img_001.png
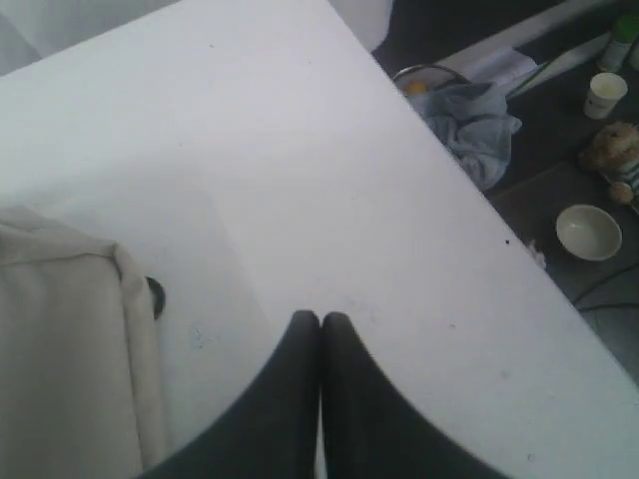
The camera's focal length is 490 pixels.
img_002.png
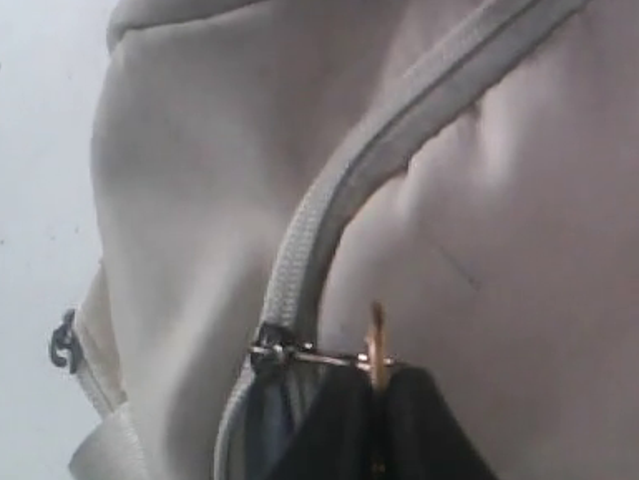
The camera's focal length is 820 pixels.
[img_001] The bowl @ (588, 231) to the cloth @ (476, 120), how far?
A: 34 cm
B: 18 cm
A: 34 cm
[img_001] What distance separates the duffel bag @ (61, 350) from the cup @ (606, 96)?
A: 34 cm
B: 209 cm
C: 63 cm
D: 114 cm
D: 114 cm
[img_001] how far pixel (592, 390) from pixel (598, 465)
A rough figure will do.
4 cm
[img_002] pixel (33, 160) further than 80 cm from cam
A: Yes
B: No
B: No
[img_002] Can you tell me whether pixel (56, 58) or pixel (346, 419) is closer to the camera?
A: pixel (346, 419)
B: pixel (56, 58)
A: pixel (346, 419)
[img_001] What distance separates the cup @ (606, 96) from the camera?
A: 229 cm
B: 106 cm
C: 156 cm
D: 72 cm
B: 106 cm
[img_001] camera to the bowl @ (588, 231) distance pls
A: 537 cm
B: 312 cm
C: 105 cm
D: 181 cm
C: 105 cm
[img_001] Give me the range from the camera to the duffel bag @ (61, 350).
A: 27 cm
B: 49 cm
A: 27 cm
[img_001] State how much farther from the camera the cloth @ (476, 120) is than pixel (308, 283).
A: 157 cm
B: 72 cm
B: 72 cm
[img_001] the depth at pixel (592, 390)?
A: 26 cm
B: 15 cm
A: 26 cm
